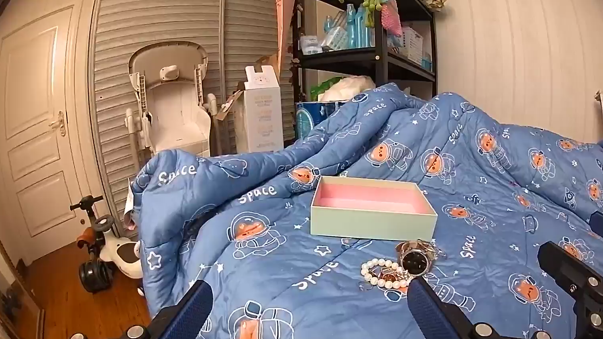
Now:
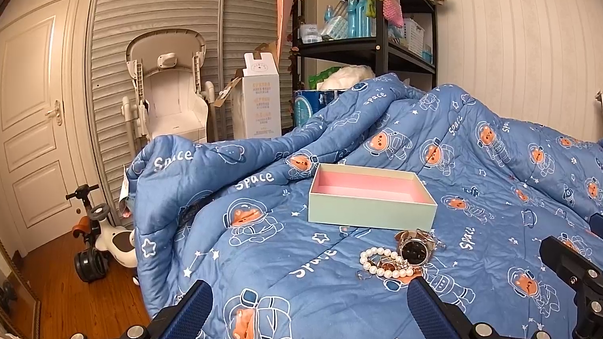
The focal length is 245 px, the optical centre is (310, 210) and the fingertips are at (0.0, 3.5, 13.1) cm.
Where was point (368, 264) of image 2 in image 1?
[369, 276]
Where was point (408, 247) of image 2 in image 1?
[409, 257]
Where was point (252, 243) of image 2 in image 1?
[255, 256]
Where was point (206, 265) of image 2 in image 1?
[210, 277]
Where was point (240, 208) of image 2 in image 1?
[243, 222]
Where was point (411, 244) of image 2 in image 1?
[412, 255]
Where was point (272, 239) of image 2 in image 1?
[275, 252]
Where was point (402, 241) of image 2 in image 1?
[403, 251]
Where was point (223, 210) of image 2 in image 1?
[227, 224]
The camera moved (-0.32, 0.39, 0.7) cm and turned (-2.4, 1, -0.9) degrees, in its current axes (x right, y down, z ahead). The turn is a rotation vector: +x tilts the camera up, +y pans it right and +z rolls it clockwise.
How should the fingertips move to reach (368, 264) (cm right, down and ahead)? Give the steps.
Same point in image 1: (369, 276)
Lens distortion: small
Corrected for the turn = (369, 276) rotated by (2.4, -1, 0.9) degrees = (363, 266)
Disparity in x = 363 - 368 = -5 px, too small to triangulate
Depth ~ 28.6 cm
Right of the camera ~ 7.1 cm
Down from the camera ~ 6.7 cm
Offset = (right, down, depth) - fingertips = (7.1, 6.7, 28.6) - (0.0, 3.5, 13.1) = (7.1, 3.2, 15.5) cm
Is that point where the fingertips would close? no
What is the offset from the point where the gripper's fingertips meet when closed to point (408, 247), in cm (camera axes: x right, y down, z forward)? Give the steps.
Same point in image 1: (409, 257)
Lens distortion: small
Corrected for the turn = (409, 257) rotated by (2.4, -1, 0.9) degrees = (403, 248)
Disparity in x = 403 - 408 = -5 px, too small to triangulate
Depth ~ 30.2 cm
Right of the camera ~ 12.9 cm
Down from the camera ~ 4.9 cm
Offset = (right, down, depth) - fingertips = (12.9, 4.9, 30.2) - (0.0, 3.5, 13.1) = (12.9, 1.4, 17.1) cm
Is that point where the fingertips would close? no
